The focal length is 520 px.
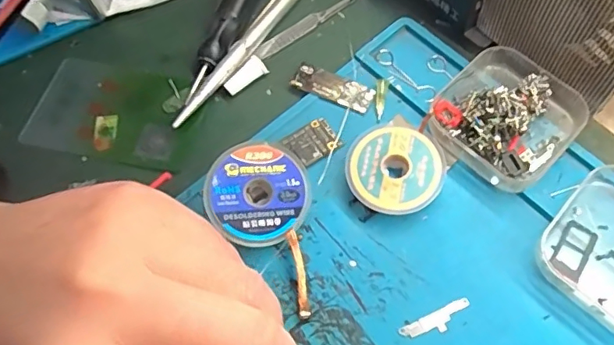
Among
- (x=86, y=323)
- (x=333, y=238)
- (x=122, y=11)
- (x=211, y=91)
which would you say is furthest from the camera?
(x=122, y=11)

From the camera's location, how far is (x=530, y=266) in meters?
0.220

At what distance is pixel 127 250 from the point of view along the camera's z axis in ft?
0.542

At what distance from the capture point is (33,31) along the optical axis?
0.974 feet

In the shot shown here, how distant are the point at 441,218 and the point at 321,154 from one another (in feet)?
0.213

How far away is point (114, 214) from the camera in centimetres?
17.4

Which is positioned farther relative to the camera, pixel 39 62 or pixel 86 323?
pixel 39 62

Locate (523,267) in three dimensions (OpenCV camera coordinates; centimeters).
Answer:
(9.7, 4.3, 22.1)

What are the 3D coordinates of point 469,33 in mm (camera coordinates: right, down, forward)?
(88, -76, 269)

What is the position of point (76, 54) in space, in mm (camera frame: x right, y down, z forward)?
(-124, -65, 302)

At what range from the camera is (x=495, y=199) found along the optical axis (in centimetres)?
23.6

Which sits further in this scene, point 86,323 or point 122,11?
point 122,11

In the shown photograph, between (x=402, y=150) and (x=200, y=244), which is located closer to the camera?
(x=200, y=244)

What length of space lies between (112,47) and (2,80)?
57 millimetres

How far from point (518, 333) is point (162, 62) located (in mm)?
227

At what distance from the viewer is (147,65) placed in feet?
0.967

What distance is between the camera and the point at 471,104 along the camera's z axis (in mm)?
239

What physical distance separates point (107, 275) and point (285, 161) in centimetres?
10.1

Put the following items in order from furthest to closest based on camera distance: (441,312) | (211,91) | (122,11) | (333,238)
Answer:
1. (122,11)
2. (211,91)
3. (333,238)
4. (441,312)

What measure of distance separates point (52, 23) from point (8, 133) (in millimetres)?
66

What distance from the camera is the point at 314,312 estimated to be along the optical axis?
0.225 meters

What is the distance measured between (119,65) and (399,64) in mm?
152

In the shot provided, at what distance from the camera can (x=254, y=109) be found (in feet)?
0.907
